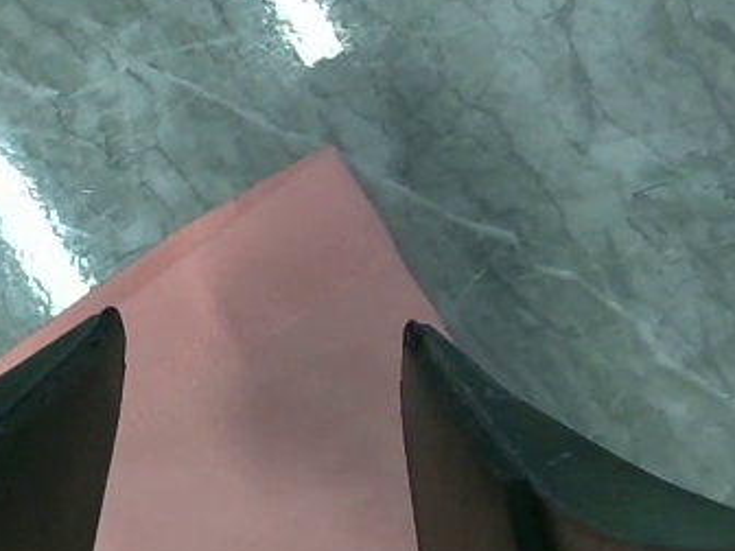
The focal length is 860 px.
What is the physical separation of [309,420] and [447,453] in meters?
0.093

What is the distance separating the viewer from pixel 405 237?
190mm

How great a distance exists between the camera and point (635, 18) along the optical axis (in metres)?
0.183

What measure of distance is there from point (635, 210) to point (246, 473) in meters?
0.106

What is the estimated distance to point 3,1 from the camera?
0.177 meters

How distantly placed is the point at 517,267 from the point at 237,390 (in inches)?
2.70

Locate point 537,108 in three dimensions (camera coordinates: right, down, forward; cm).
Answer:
(3.6, -3.6, 18.6)

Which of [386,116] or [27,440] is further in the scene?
[386,116]

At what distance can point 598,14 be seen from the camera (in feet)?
0.599

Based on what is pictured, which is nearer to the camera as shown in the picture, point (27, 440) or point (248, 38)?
point (27, 440)

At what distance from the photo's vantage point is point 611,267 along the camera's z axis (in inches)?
7.61

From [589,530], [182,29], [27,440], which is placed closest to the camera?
[589,530]

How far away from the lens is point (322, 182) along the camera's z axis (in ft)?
0.614

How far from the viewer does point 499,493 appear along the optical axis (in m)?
0.082

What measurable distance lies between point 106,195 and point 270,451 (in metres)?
0.069

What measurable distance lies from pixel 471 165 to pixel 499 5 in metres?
0.034

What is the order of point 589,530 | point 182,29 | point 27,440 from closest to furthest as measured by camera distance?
point 589,530, point 27,440, point 182,29

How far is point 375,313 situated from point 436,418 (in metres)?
0.076

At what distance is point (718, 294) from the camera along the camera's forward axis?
0.641 ft

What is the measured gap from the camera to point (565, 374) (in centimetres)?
19.8

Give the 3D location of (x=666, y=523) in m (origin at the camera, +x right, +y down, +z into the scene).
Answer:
(0.023, 0.019, 0.069)

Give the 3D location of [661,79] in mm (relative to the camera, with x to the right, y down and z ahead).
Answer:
(62, -42, 186)

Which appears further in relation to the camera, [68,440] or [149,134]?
[149,134]
